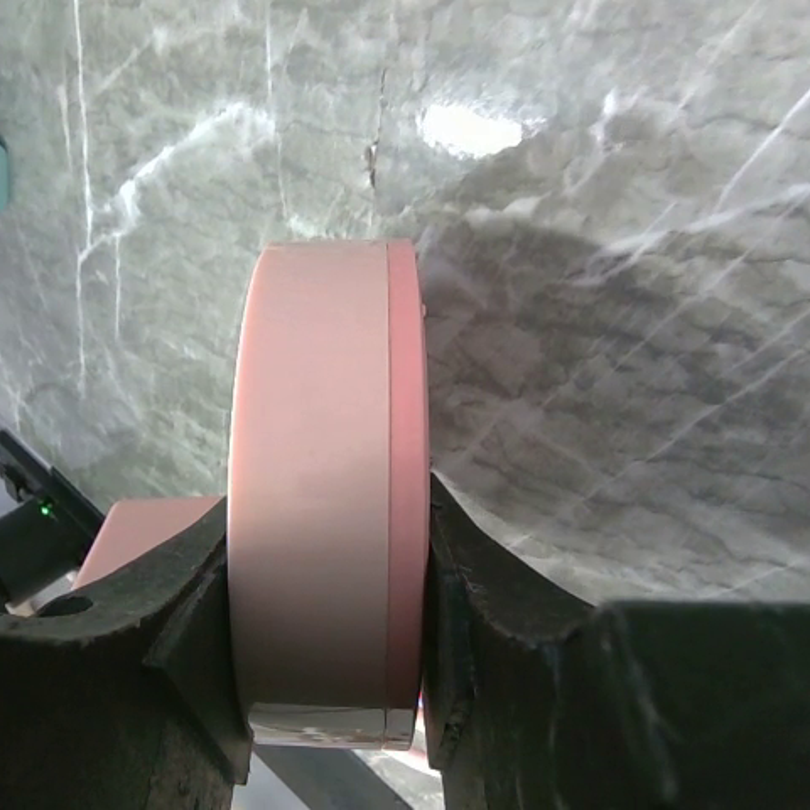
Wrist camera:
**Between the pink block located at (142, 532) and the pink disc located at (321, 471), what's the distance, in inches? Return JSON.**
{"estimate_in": 3.3}

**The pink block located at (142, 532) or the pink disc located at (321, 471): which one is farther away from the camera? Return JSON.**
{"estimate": "pink block"}

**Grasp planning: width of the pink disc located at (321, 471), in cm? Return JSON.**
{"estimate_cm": 2.8}

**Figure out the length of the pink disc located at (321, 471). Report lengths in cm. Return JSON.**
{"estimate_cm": 8.4}

